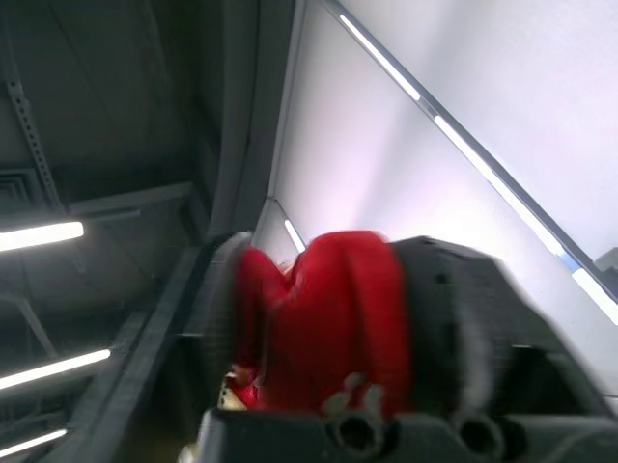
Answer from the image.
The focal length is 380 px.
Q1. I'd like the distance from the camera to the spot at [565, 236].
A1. 82.9 centimeters

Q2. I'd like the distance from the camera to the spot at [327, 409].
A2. 7.6 centimeters

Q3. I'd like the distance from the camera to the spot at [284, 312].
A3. 7.8 centimeters

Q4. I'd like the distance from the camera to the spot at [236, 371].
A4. 8.2 centimeters

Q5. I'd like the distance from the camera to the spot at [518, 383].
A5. 6.7 centimeters

